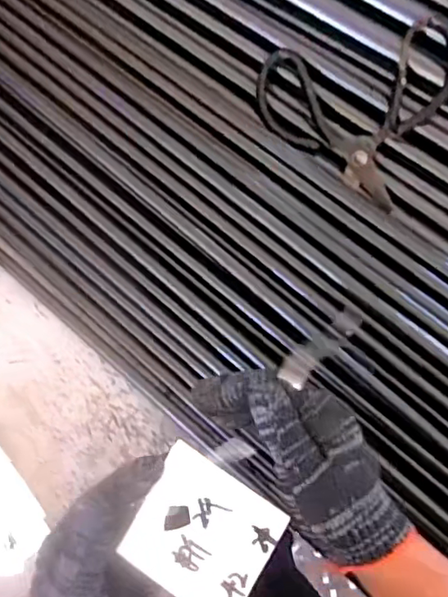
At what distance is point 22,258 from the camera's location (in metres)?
0.527

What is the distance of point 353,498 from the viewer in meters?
0.332

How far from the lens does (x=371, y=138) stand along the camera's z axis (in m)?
0.581

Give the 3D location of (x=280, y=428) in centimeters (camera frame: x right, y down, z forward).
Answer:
(3.3, 7.8, 34.2)

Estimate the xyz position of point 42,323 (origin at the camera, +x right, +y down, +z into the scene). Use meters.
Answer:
(-0.163, 0.024, 0.515)

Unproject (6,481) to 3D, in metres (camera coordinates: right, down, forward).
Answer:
(-0.185, 0.156, 0.461)

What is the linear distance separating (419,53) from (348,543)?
0.432 metres

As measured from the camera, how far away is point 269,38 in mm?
604

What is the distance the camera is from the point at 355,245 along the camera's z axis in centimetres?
53.0

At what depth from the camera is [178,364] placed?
508mm

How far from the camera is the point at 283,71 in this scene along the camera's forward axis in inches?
23.32

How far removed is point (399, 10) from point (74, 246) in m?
0.343

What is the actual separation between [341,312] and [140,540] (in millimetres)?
271

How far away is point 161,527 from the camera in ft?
1.069

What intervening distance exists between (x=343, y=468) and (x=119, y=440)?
22.1 cm

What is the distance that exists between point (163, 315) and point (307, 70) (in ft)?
0.841

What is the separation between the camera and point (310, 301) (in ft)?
1.691
